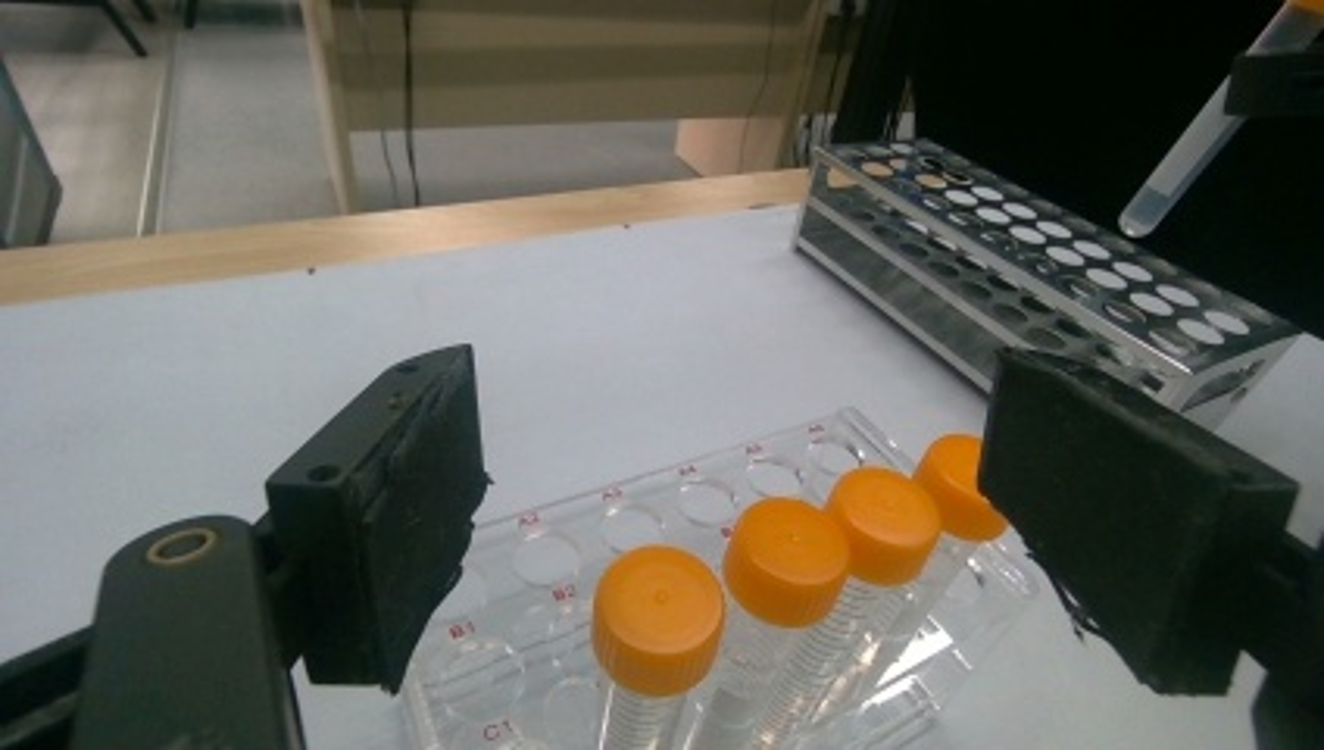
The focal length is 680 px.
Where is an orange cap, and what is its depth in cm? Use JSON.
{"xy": [788, 554], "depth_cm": 11.5}
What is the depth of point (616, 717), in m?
0.11
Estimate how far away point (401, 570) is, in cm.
7.1
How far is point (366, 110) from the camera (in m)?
1.42
